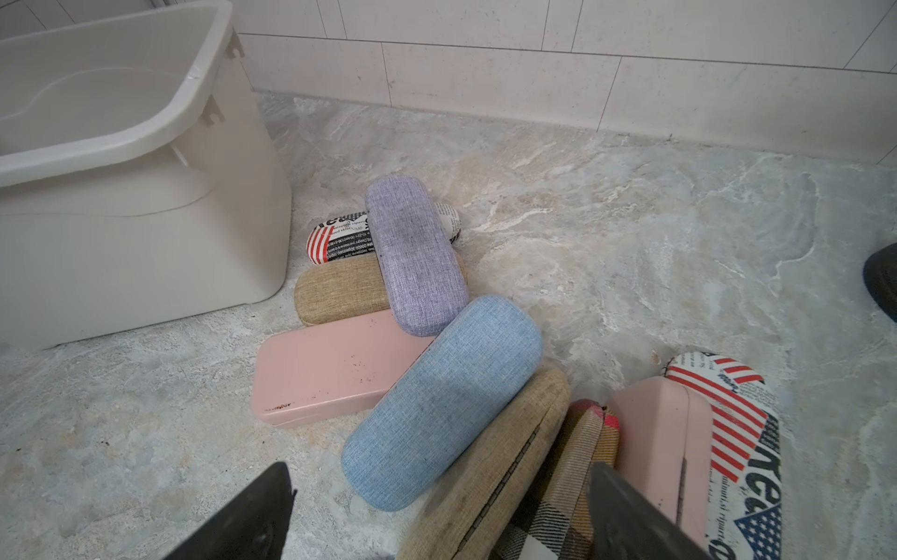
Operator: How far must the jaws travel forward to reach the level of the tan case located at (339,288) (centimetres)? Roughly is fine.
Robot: It's 19 cm.
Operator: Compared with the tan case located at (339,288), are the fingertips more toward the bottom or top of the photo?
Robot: The fingertips are nearer the bottom of the photo than the tan case located at (339,288).
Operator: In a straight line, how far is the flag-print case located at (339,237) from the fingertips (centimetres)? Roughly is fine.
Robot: That's about 26 cm.
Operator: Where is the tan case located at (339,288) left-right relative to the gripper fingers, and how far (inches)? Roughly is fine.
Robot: Estimate: 3 in left.
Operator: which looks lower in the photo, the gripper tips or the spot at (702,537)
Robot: The spot at (702,537) is lower in the photo.
